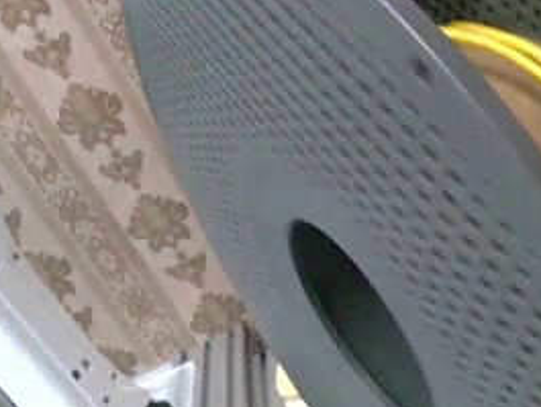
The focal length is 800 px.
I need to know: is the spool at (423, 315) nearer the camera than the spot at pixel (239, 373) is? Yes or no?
yes
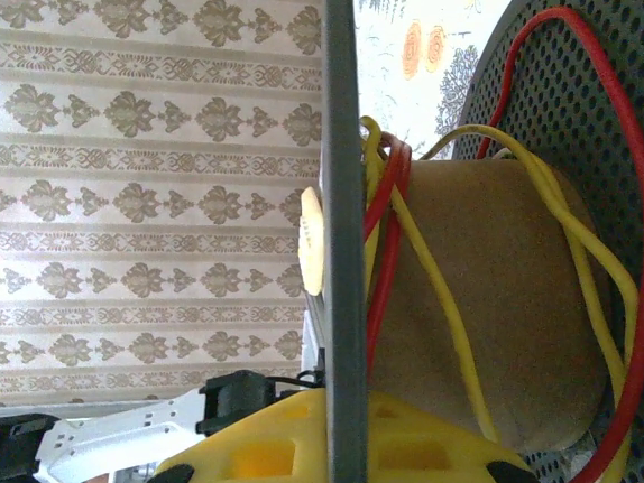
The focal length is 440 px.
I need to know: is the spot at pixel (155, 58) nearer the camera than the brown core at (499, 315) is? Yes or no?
no
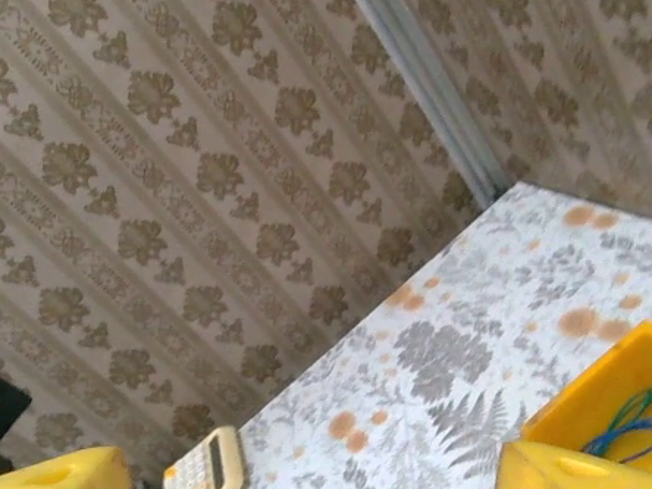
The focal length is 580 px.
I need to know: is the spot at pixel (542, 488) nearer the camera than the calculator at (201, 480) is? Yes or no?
yes
